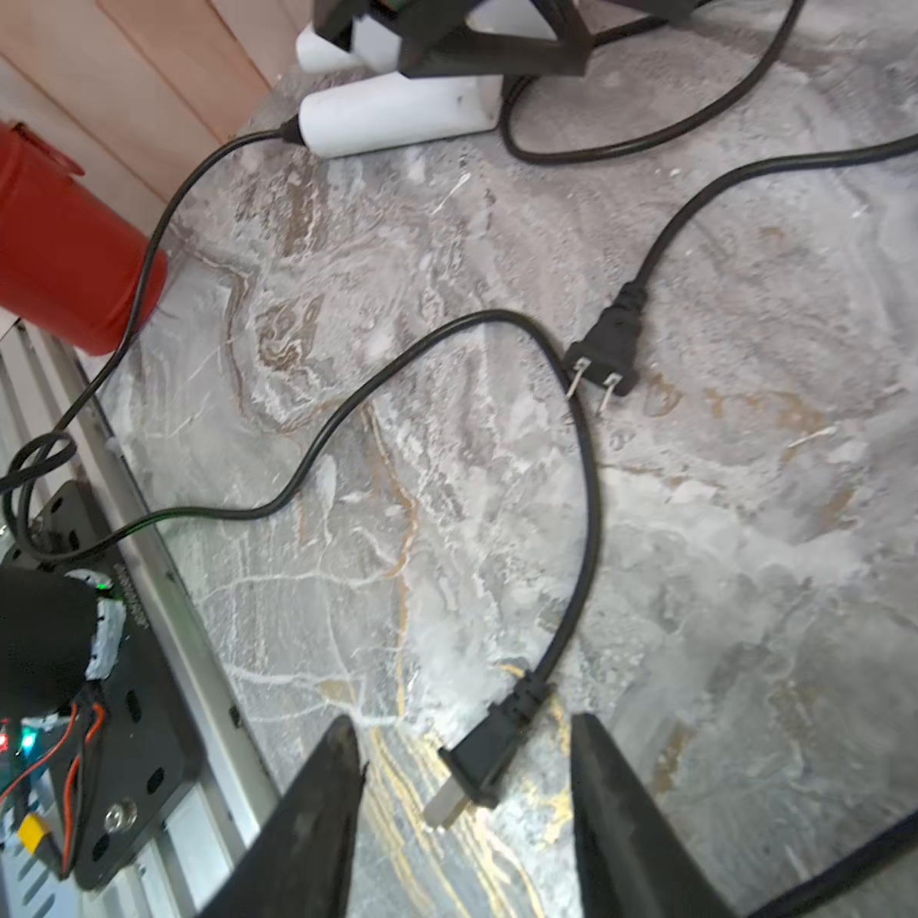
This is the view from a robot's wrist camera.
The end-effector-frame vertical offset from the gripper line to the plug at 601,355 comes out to 0.034 m up.
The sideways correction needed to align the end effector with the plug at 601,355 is 0.047 m to the right.
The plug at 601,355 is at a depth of 0.187 m.
